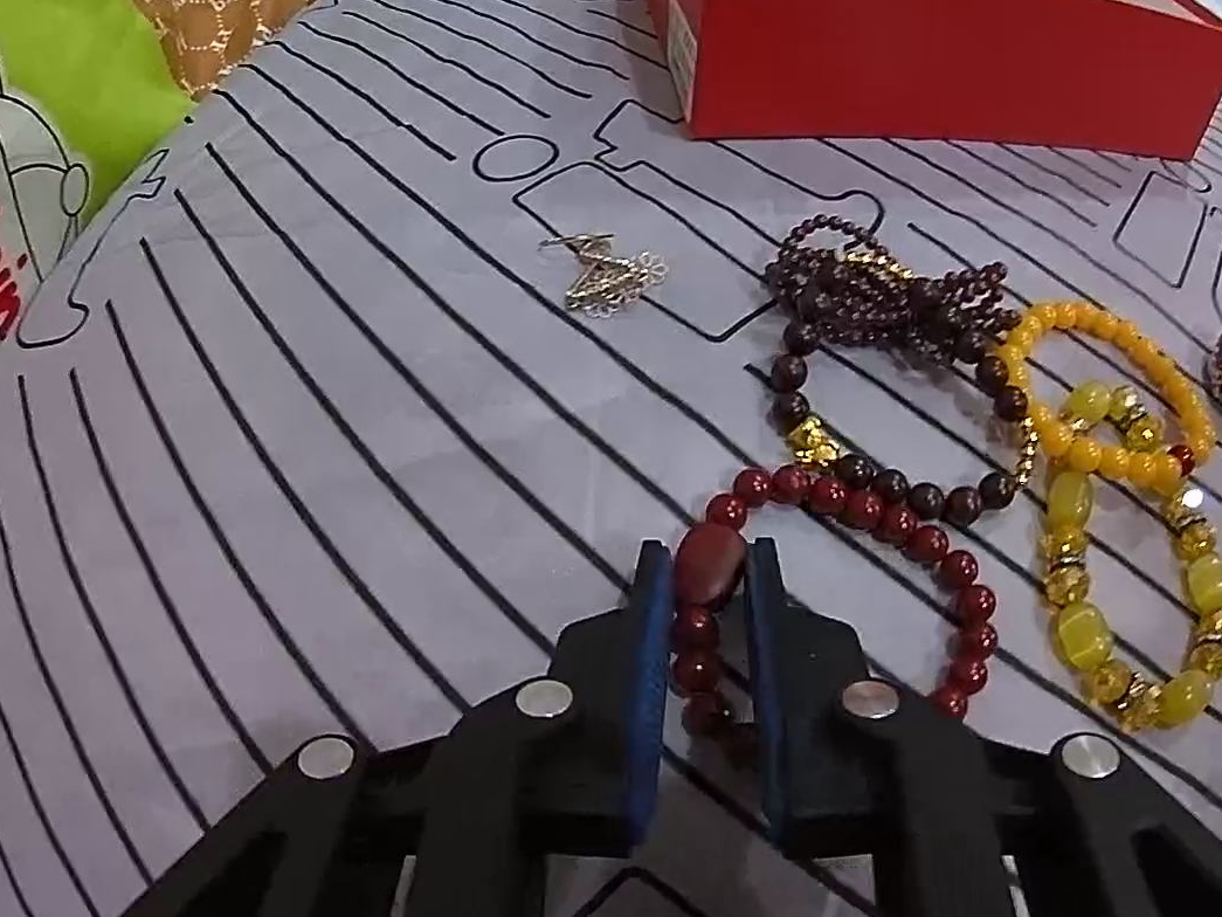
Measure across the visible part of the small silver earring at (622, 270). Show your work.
True span ≈ 2.2 cm
Opposite edges: (577, 276), (665, 266)
Span in pixels = √((665 - 577)² + (276 - 266)²) = 89 px
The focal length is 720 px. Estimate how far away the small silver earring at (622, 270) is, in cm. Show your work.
Distance = focal length · true span / span in pixels = 720 · 2.2 / 89 = 17.8 cm
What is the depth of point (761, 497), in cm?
14.0
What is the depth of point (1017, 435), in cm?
15.6
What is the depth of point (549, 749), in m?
0.070
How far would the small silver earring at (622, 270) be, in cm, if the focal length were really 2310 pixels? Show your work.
Distance = focal length · true span / span in pixels = 2310 · 2.2 / 89 = 57.1 cm
